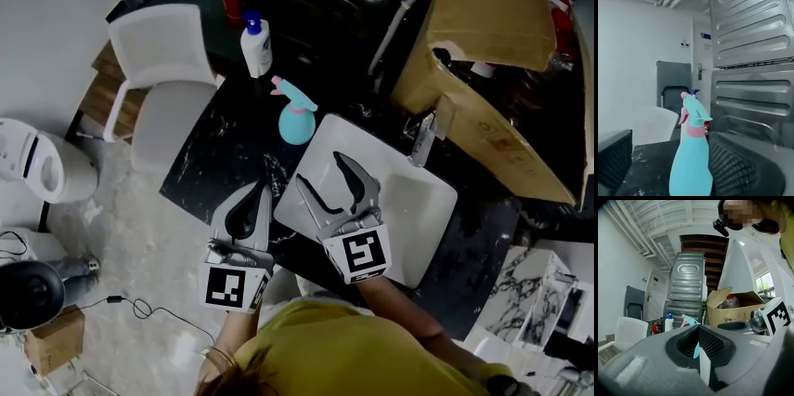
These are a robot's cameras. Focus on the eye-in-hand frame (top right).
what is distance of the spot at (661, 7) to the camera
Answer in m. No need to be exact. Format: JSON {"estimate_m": 1.9}
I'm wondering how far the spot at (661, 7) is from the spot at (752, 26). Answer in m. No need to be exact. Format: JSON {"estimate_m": 2.0}
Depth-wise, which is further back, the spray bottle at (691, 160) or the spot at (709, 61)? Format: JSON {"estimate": "spot at (709, 61)"}
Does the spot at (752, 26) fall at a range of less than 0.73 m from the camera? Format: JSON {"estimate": true}
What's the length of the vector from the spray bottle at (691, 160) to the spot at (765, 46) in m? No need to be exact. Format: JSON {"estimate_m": 0.5}
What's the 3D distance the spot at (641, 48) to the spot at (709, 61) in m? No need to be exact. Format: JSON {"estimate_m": 1.4}
